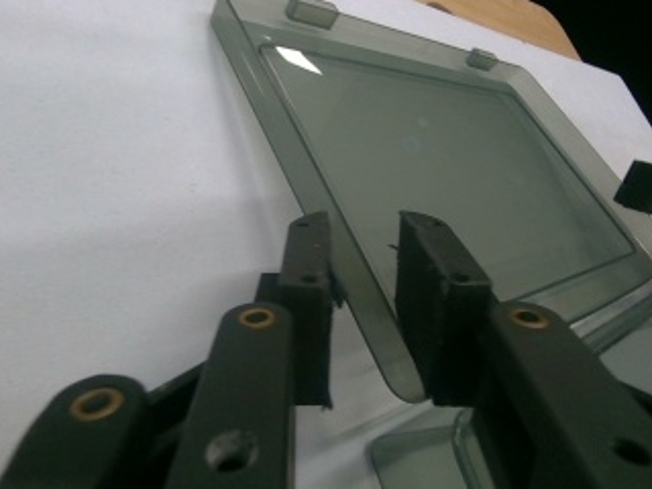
### Along the viewing direction, how far away is the point at [194, 327]?
10.1 cm

### Along the viewing direction, how far away is the point at [386, 100]?
18.2 cm

### Along the viewing direction, how far away is the point at [648, 210]?
21.7 cm

### Along the viewing direction, how far away is the point at [549, 125]?
25.0 cm

### Along the viewing direction, how far away is the point at [64, 70]?
10.8 cm

### Along the viewing direction, how far away is the point at [82, 31]?
11.6 cm

### Compute the depth of the point at [143, 131] in camera coordinates.
11.4 cm

